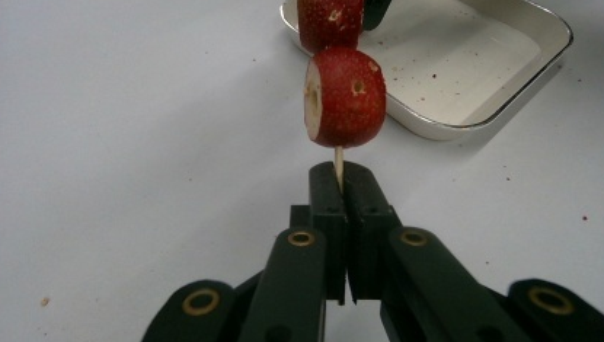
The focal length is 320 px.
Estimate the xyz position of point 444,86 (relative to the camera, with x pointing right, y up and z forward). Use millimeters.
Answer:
(87, 52, 191)

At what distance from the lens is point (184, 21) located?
22.4cm

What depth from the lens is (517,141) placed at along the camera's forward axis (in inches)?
6.82

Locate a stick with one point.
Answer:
(339, 157)

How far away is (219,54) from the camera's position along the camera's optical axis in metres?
0.206

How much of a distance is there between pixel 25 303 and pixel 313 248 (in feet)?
0.421

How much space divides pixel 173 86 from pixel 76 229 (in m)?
0.094

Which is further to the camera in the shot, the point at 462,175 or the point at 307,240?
the point at 462,175

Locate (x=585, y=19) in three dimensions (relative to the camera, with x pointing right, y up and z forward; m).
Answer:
(0.219, 0.117, 0.241)

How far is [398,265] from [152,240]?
113 mm

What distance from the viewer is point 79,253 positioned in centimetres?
13.4

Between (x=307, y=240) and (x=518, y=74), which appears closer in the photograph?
(x=307, y=240)

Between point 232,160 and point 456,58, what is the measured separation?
0.160m

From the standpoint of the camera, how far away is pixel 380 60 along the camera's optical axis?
0.663ft

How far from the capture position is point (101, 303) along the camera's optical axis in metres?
0.124

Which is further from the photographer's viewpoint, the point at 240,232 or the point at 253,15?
the point at 253,15

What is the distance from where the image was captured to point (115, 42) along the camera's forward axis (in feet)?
0.688

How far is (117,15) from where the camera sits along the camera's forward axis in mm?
226
